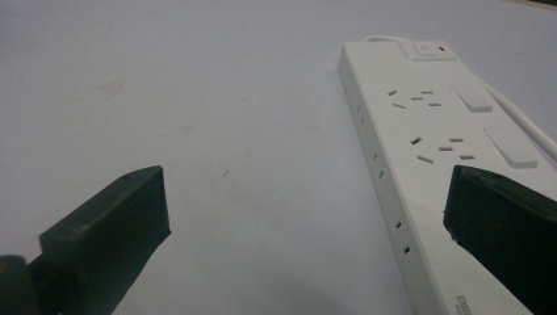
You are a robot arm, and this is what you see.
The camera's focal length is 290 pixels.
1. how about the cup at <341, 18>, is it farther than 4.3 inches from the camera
cup not found
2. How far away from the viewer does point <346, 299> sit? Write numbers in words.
five inches
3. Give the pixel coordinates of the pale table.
<197, 85>
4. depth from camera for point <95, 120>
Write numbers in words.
eight inches
